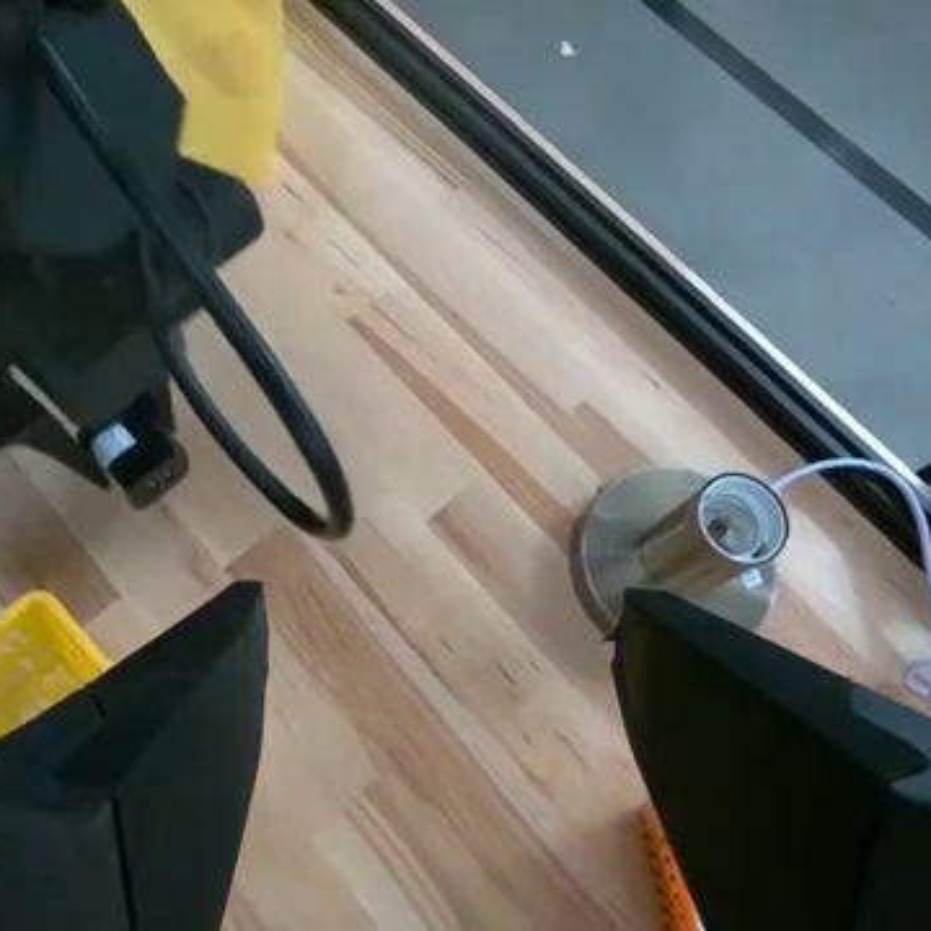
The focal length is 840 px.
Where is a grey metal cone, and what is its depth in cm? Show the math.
Location: (686, 539)
Edges: (569, 556), (786, 540)
Span in the image = √((786 - 569)² + (556 - 540)²) = 218 px
True span ≈ 10.0 cm
Distance = focal length × true span / span in the image = 840 × 10.0 / 218 = 38.5 cm
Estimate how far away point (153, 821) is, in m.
0.065
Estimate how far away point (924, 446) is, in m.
1.502
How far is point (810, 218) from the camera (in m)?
1.711
